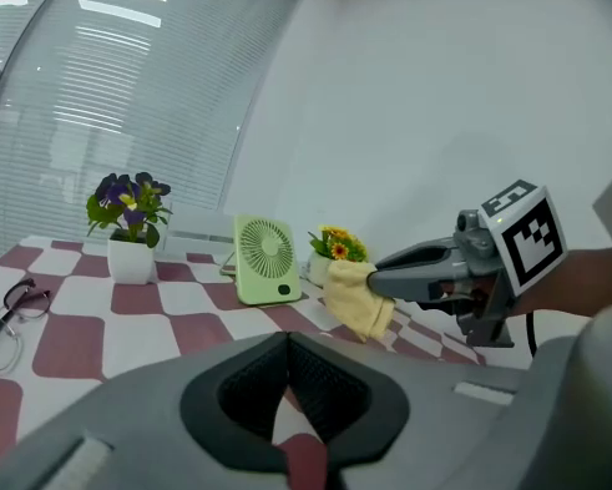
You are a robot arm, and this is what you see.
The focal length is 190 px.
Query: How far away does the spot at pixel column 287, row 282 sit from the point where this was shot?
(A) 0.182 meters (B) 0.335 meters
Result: B
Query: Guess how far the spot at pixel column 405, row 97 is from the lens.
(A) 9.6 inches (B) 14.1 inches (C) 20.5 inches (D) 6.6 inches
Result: C
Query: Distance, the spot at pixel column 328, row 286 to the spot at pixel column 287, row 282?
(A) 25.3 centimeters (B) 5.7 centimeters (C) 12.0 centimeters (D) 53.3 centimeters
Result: C
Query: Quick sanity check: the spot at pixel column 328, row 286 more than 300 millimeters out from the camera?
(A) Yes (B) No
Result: B
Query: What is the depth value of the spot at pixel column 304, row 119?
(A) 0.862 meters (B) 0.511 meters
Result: A
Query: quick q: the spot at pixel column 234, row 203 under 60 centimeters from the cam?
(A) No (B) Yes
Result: A
